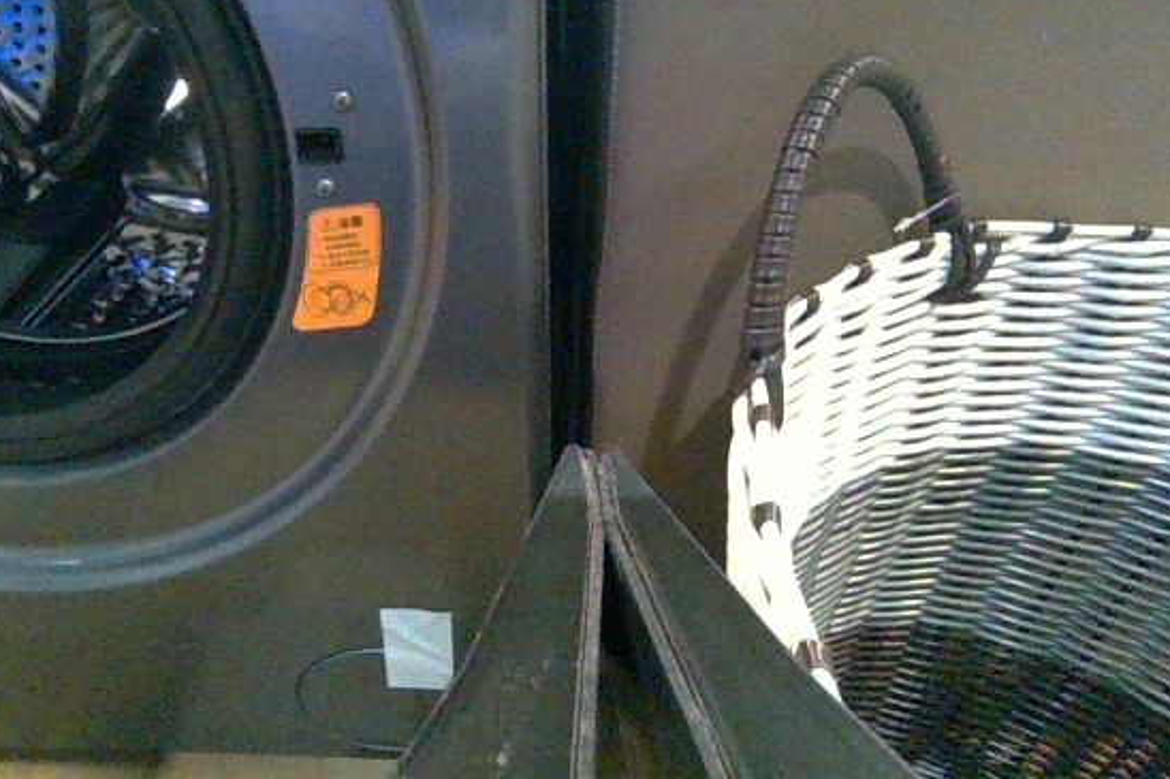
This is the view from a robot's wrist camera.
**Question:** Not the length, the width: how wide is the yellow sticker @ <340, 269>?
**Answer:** ~3 centimetres.

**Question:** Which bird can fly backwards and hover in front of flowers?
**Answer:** The hummingbird

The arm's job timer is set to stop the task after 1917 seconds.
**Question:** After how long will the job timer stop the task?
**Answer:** It will stop the task after 1917 seconds.

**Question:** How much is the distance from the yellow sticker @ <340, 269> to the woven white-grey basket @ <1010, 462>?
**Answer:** ~32 centimetres.

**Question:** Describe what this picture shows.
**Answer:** A dark gripper points toward the gap beside a grey front-loading washing machine with an orange label, and a white and grey woven basket with a dark handle stands on the right.

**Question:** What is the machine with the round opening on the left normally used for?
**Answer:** It is normally used for washing clothes.

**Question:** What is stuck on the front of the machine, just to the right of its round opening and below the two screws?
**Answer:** An orange label with dark printing is stuck there.

